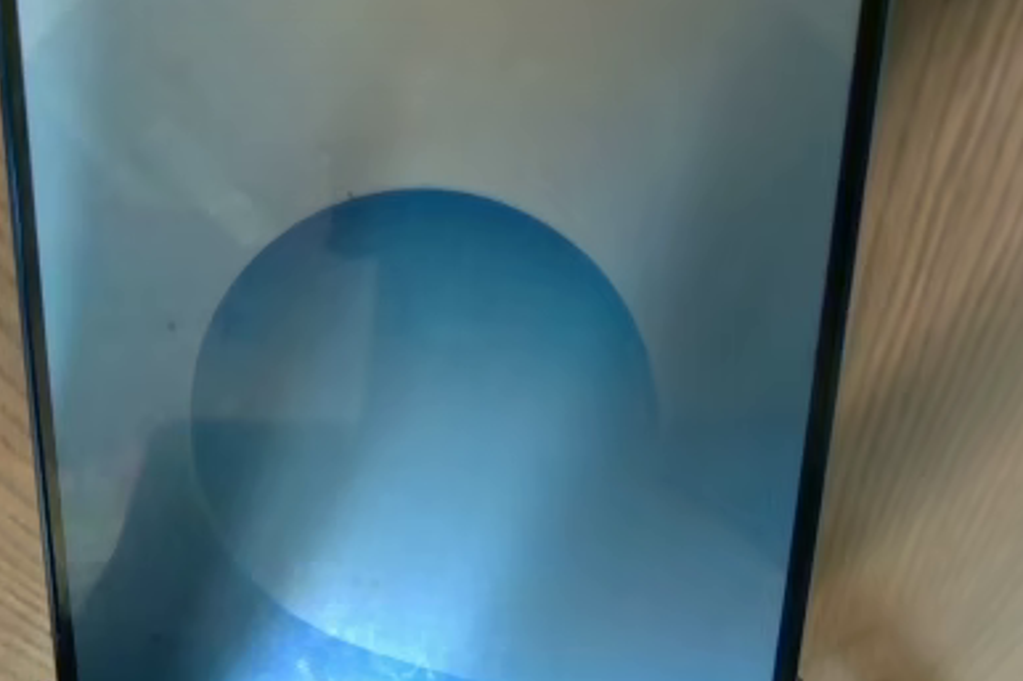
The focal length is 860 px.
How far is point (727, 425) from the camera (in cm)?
7.8
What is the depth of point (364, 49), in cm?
7.0
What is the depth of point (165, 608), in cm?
8.5
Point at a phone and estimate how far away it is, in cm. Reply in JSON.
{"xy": [435, 208], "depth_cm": 7.3}
